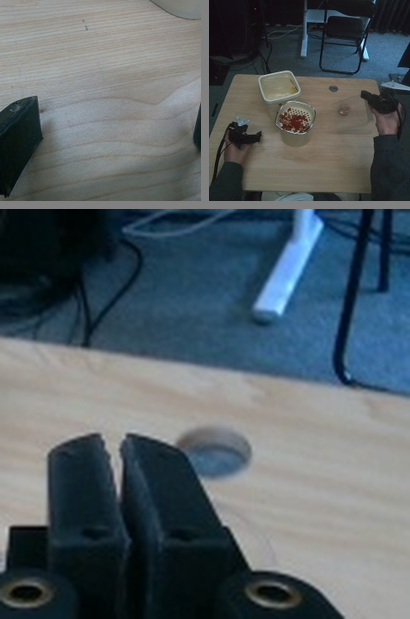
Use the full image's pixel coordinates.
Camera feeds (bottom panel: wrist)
how far is pixel (x=342, y=243) from pixel (x=408, y=599) in real life
Answer:
about 166 centimetres
Pixel (x=121, y=294) or pixel (x=303, y=572): which one is farther away from the camera?
Answer:
pixel (x=121, y=294)
Camera distance of pixel (x=246, y=474)?
Answer:
about 42 centimetres
